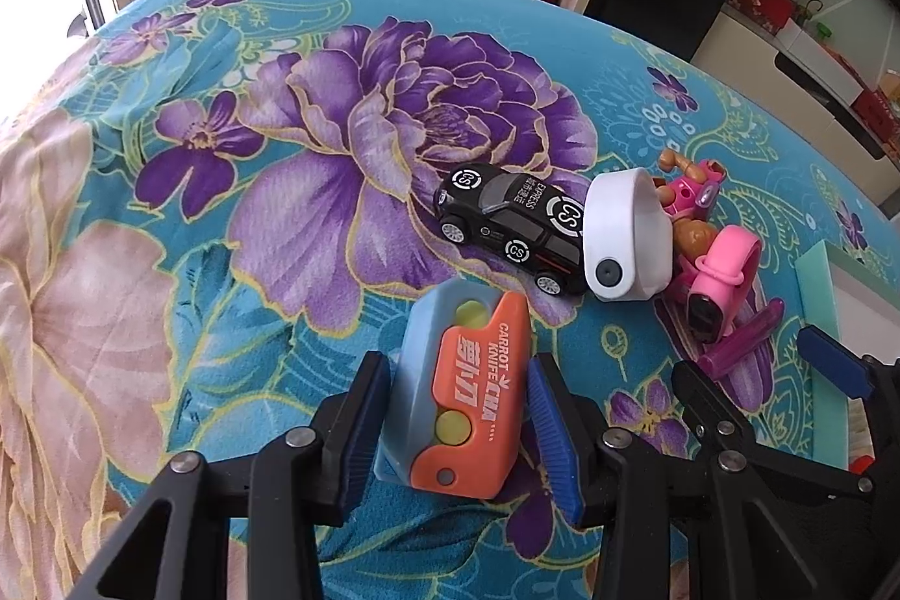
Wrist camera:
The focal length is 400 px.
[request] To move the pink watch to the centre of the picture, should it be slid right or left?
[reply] left
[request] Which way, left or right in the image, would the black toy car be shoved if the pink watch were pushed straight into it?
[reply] left
